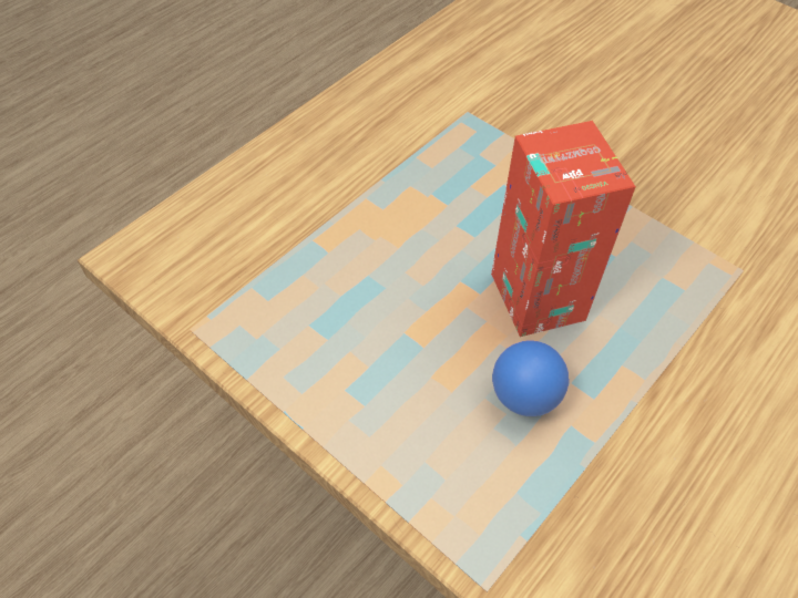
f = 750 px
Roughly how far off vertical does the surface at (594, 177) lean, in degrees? 90°
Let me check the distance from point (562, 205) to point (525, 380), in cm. 12.9 cm
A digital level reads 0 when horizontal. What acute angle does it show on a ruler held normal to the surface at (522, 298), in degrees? 0°
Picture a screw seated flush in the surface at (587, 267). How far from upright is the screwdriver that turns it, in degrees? 90°
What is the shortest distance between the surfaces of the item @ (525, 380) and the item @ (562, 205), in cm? 2.6 cm
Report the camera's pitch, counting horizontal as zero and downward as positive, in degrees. 54°
